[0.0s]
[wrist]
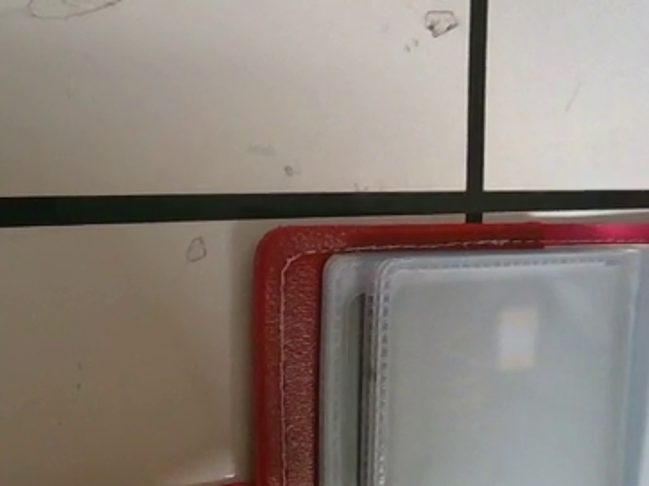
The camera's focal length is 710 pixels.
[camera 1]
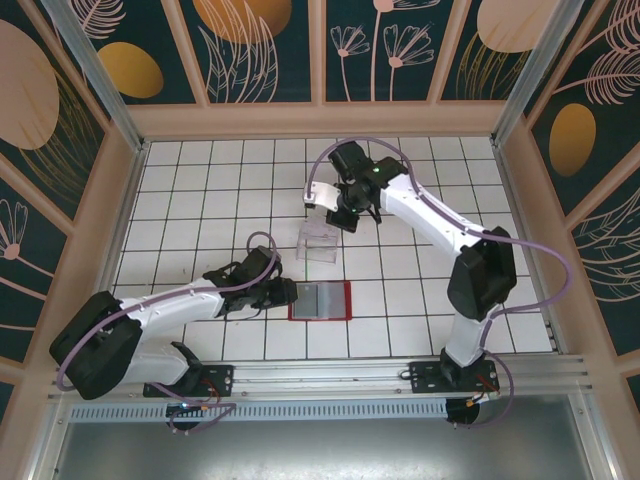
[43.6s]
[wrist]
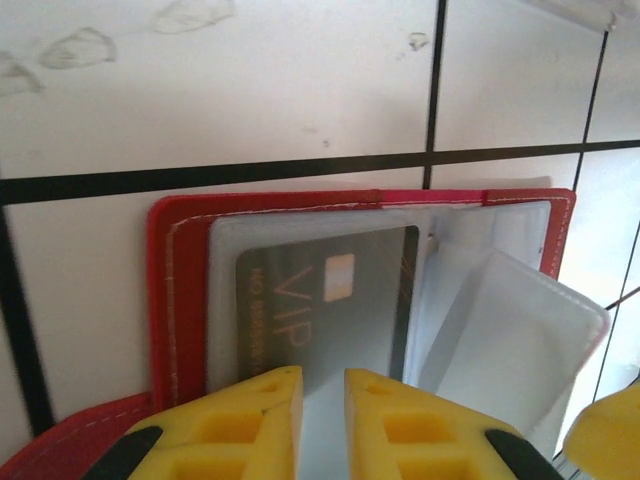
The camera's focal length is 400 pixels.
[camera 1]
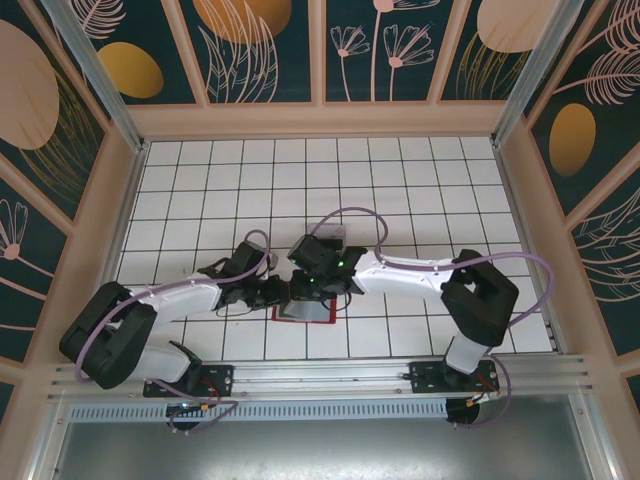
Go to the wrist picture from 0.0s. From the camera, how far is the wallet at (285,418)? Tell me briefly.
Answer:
Roughly 10.9 centimeters from the viewpoint.
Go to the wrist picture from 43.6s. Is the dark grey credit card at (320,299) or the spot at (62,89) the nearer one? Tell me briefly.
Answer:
The spot at (62,89).
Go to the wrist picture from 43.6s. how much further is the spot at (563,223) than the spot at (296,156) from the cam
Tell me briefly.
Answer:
Estimated 8.4 centimeters.
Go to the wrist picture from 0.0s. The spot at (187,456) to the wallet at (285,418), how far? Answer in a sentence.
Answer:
It's about 1.6 centimeters.
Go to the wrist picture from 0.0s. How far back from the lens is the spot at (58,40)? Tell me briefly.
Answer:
9.6 centimeters, roughly.
